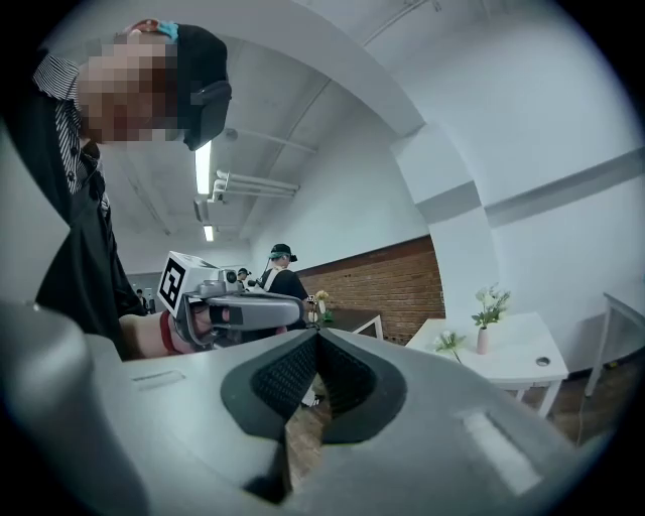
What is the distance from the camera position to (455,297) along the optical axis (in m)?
0.84

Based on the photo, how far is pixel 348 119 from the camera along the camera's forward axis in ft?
4.92

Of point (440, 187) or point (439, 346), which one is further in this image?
point (440, 187)

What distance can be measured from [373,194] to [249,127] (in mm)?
1775

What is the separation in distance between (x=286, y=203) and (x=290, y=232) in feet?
1.96

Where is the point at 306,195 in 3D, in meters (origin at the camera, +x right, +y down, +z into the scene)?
(-0.162, -0.949, 2.290)

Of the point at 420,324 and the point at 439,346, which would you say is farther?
the point at 420,324

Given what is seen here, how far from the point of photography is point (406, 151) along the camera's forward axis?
2.933 ft

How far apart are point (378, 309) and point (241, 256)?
4.96 meters

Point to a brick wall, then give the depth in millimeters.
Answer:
(383, 287), 1536 millimeters

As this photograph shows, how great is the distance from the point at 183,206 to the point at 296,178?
8.996 feet

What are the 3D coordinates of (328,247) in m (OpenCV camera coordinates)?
(0.142, -0.106, 1.994)

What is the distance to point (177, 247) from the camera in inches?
151.56

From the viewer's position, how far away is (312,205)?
218.1 cm

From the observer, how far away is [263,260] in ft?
13.74

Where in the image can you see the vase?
(483, 340)

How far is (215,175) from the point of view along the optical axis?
1.93 m

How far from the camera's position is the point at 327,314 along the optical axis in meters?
1.79

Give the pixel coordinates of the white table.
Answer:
(523, 354)

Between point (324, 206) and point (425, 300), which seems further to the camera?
point (324, 206)
